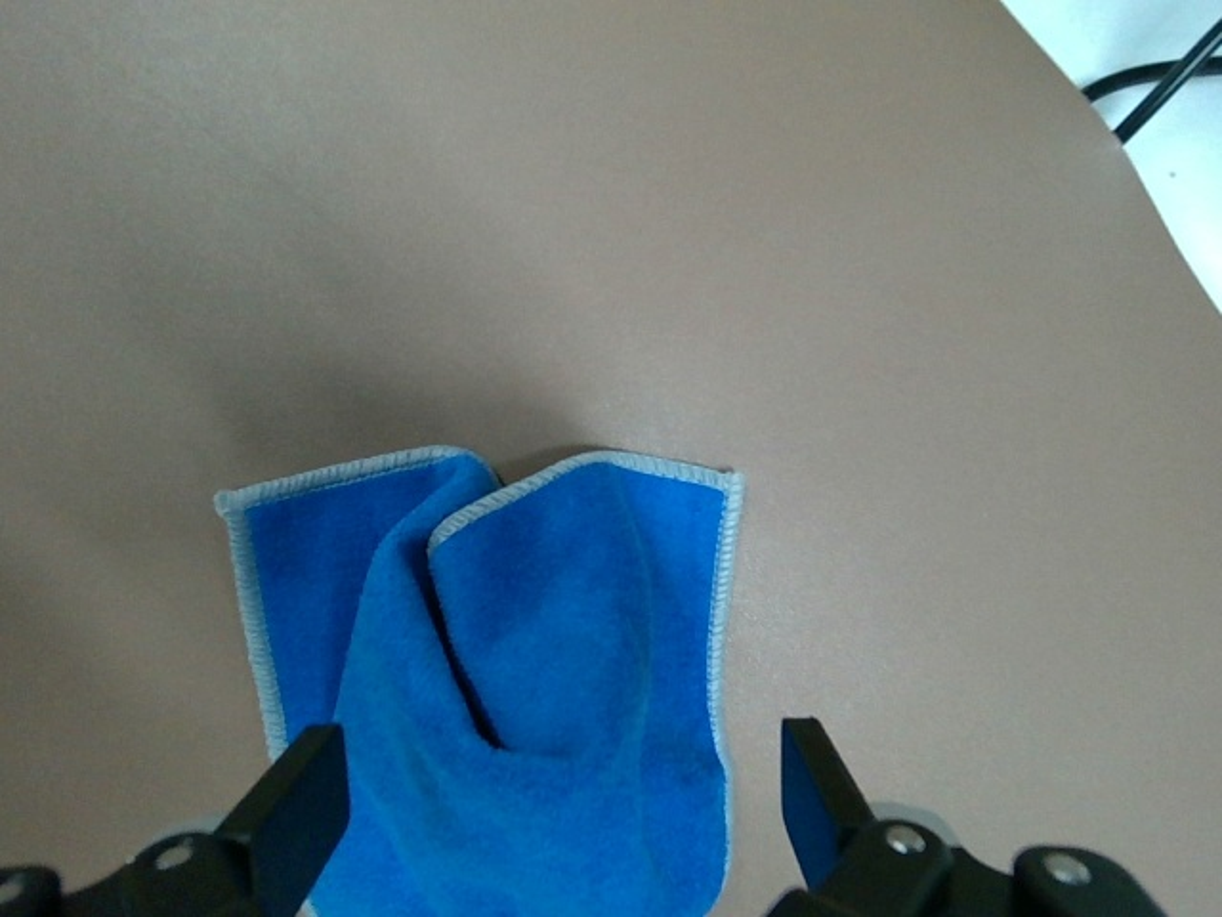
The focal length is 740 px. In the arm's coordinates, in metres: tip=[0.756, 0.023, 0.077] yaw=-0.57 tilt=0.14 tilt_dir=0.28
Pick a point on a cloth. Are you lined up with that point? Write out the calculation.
Cloth: pixel (510, 644)
Going straight down, the gripper lands at: (561, 671)
Error right in the image ~ -0.014 m
Error up in the image ~ 0.009 m
Image right, in the arm's axes = (cos(yaw), sin(yaw)) = (cos(-0.57), sin(-0.57)) = (0.842, -0.540)
Image up, in the arm's axes = (-sin(yaw), cos(yaw)) = (0.540, 0.842)
Move = error right * image right + error up * image up = -0.014 * (0.842, -0.540) + 0.009 * (0.540, 0.842) = (-0.007, 0.015) m
Target = tip + move = (0.756, 0.023) + (-0.007, 0.015) = (0.749, 0.038) m
Length of the move = sqrt((-0.007)**2 + 0.015**2) = 0.017 m
Lined up (within 0.02 m)? 0.017 < 0.02, so yes
